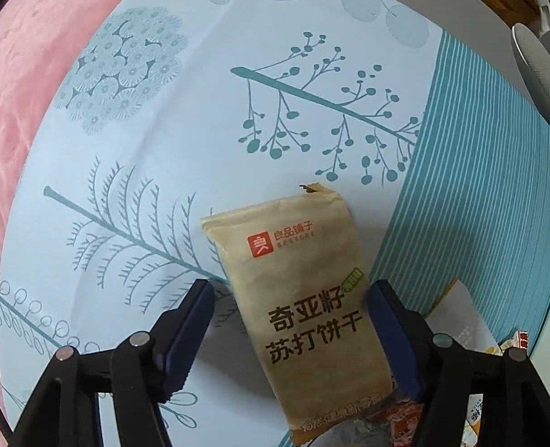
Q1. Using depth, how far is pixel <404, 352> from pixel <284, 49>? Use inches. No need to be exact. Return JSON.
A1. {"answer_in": 6}

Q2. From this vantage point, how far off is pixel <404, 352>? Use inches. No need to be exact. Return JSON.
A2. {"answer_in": 3}

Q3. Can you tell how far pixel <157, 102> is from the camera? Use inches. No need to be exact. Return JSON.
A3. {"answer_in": 5}

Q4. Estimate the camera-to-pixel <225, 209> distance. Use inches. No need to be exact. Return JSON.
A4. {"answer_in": 5}

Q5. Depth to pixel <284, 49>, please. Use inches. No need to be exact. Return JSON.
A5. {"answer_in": 5}

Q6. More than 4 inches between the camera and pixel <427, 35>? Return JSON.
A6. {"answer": true}

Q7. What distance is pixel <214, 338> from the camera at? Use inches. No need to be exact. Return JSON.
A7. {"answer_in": 5}

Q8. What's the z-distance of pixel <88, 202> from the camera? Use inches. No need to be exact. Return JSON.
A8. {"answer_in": 5}

